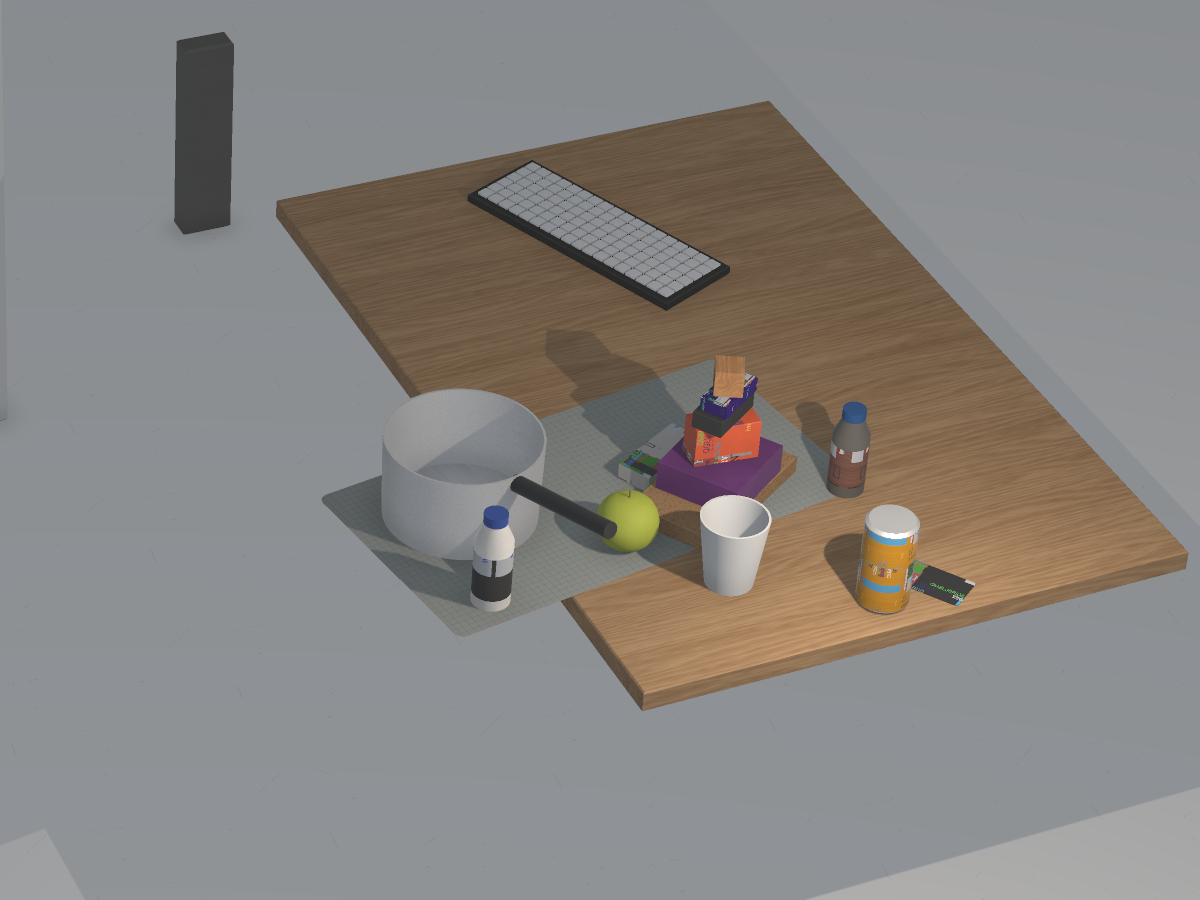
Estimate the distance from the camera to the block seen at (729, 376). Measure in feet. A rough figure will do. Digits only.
17
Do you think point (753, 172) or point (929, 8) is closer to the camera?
point (753, 172)
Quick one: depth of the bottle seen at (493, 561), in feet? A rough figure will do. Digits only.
17
